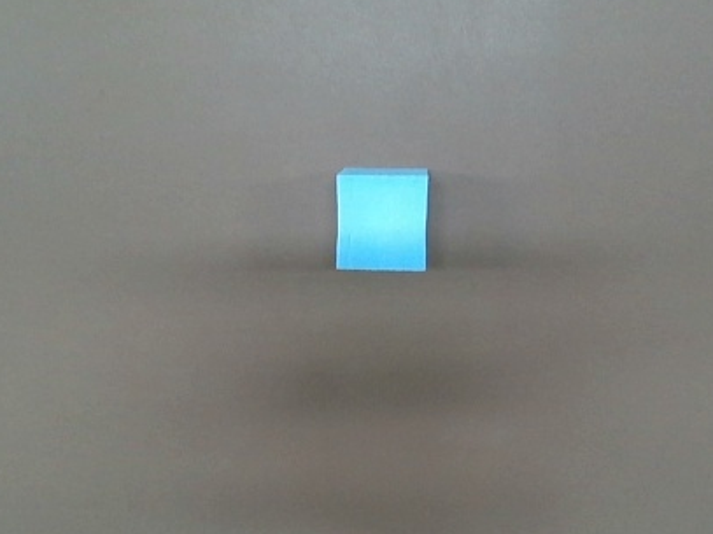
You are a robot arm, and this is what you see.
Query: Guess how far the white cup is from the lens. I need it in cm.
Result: I don't see a white cup.
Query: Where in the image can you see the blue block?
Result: (382, 223)
